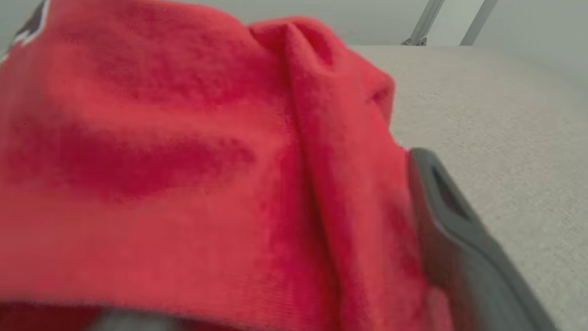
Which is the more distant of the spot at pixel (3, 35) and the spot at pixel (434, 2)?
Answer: spot at pixel (434, 2)
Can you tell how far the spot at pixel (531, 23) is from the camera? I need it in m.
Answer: 0.88
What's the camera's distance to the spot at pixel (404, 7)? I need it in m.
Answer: 1.05
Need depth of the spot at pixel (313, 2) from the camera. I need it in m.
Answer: 0.85
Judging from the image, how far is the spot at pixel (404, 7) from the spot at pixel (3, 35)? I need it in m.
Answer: 0.85
